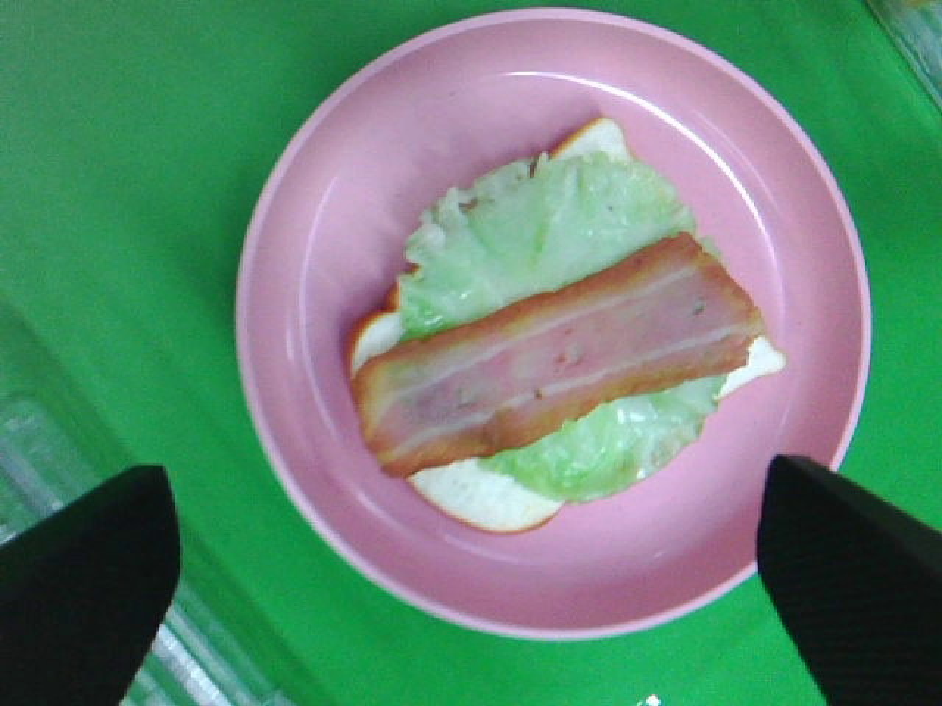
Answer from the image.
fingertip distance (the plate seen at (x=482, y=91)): 16.6 cm
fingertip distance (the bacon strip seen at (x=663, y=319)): 13.7 cm
